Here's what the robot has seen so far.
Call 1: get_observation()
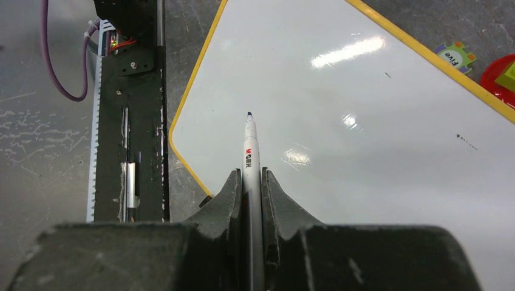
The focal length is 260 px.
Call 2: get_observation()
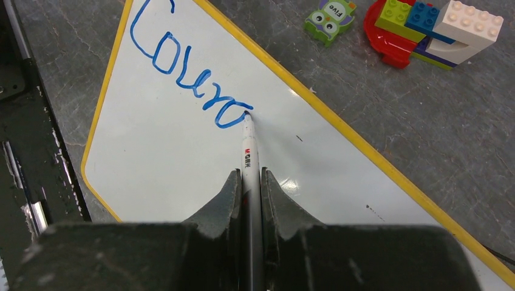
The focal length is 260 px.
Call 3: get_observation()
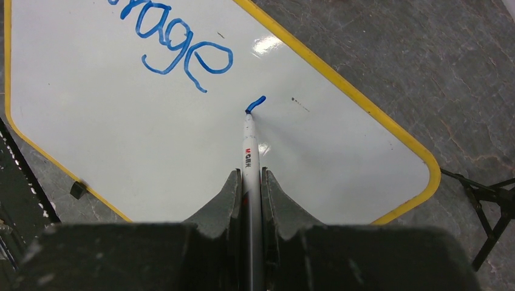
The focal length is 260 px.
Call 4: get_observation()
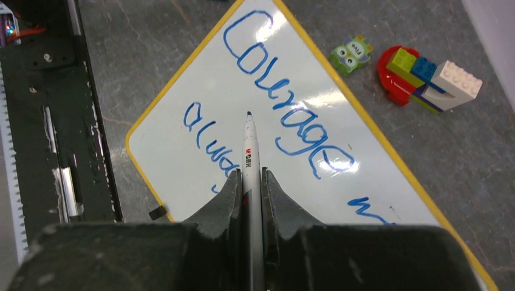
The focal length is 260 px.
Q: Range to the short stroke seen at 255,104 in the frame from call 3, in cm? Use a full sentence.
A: In camera coordinates, the short stroke seen at 255,104 in the frame from call 3 has a depth of 18.3 centimeters.
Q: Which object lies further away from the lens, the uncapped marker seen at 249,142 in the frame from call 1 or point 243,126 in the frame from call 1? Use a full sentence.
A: Of the uncapped marker seen at 249,142 in the frame from call 1 and point 243,126 in the frame from call 1, the more distant from the viewpoint is point 243,126 in the frame from call 1.
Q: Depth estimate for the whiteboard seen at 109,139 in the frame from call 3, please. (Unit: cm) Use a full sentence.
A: The whiteboard seen at 109,139 in the frame from call 3 is at a depth of 25.4 centimeters.
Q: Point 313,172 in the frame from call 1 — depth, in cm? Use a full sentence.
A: Point 313,172 in the frame from call 1 is at a depth of 24.2 centimeters.
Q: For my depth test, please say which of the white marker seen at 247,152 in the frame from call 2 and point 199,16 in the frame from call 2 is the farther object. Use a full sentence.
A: Of the white marker seen at 247,152 in the frame from call 2 and point 199,16 in the frame from call 2, the one sitting further away is point 199,16 in the frame from call 2.
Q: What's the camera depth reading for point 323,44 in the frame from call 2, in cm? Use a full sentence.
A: The range from the camera to point 323,44 in the frame from call 2 is 38.4 centimeters.
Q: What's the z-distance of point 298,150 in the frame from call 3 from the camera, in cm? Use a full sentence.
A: Point 298,150 in the frame from call 3 lies at roughly 18.7 centimeters from the camera.
